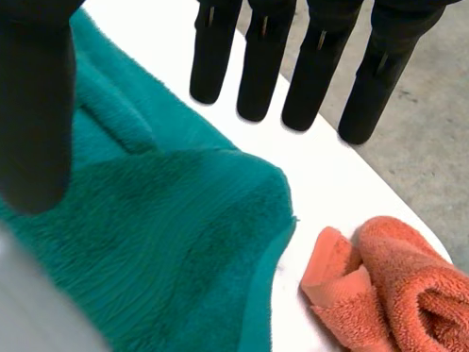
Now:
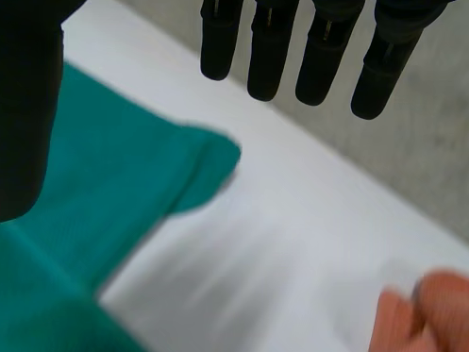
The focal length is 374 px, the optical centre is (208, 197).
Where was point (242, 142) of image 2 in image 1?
hidden
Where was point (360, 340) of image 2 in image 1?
[293, 273]
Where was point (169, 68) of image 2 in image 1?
out of view
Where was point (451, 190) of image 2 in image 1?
[405, 145]
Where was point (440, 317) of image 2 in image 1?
[378, 257]
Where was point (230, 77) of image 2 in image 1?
out of view
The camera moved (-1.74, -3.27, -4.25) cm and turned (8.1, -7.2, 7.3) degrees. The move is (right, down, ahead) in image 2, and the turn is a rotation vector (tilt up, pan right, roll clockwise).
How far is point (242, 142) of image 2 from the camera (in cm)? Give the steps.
Match in image 1: hidden, so can't triangulate
Depth ~ 49.2 cm
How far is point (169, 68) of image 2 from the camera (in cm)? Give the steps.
Match in image 1: out of view, so can't triangulate
Depth ~ 59.5 cm
